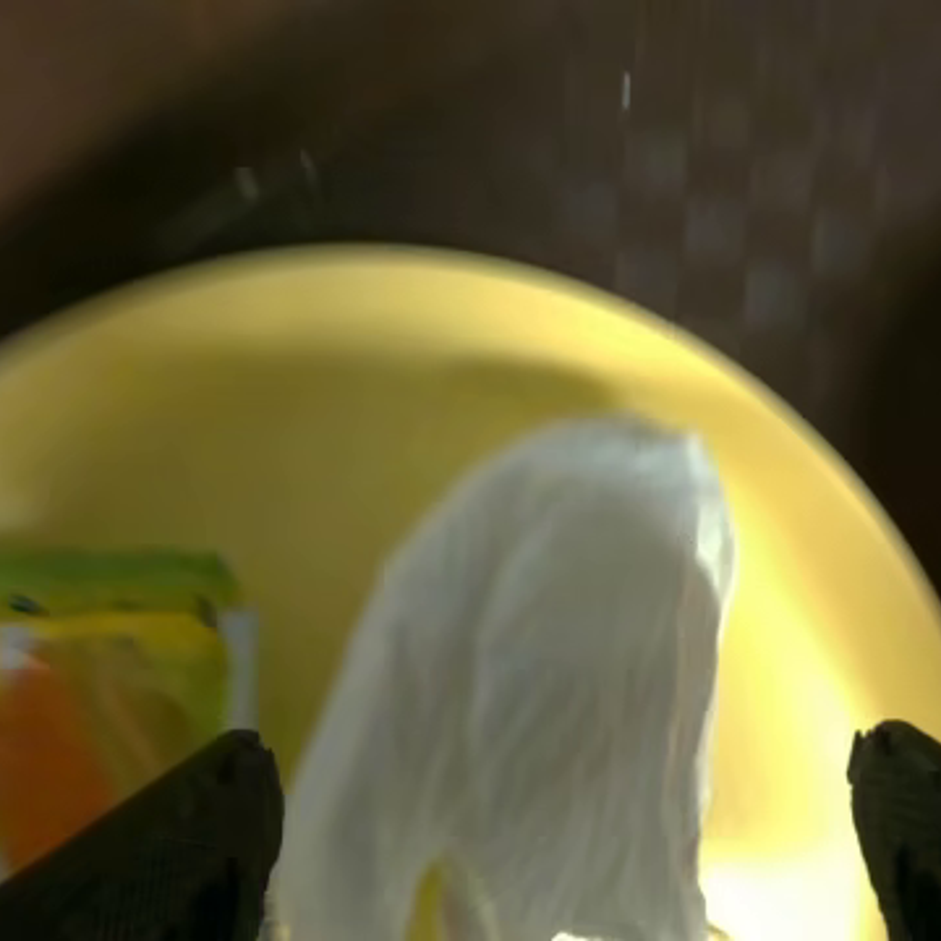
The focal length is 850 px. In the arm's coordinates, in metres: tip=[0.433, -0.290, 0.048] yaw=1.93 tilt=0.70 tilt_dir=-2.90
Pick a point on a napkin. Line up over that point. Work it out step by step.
Napkin: at (552, 628)
Where the gripper would land: (538, 758)
Offset right in the image: about 0.001 m
Offset up in the image: about 0.017 m
Image right, in the arm's axes = (cos(yaw), sin(yaw)) = (cos(1.93), sin(1.93)) = (-0.352, 0.936)
Image up, in the arm's axes = (-sin(yaw), cos(yaw)) = (-0.936, -0.352)
Move = offset right * image right + offset up * image up = 0.001 * (-0.352, 0.936) + 0.017 * (-0.936, -0.352) = (-0.016, -0.005) m
Target = tip + move = (0.433, -0.290) + (-0.016, -0.005) = (0.417, -0.295) m
Distance to move = sqrt((-0.016)^2 + (-0.005)^2) = 0.017 m
Lined up before moving (within 0.02 m)? 0.017 < 0.02, so yes
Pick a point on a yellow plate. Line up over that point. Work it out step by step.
Yellow plate: at (241, 369)
Where the gripper would land: (538, 758)
Offset right in the image: about -0.048 m
Offset up in the image: about 0.059 m
Image right, in the arm's axes = (cos(yaw), sin(yaw)) = (cos(1.93), sin(1.93)) = (-0.352, 0.936)
Image up, in the arm's axes = (-sin(yaw), cos(yaw)) = (-0.936, -0.352)
Move = offset right * image right + offset up * image up = -0.048 * (-0.352, 0.936) + 0.059 * (-0.936, -0.352) = (-0.038, -0.066) m
Target = tip + move = (0.433, -0.290) + (-0.038, -0.066) = (0.395, -0.356) m
Distance to move = sqrt((-0.038)^2 + (-0.066)^2) = 0.076 m
Lined up before moving (within 0.02 m)? 0.076 >= 0.02, so no
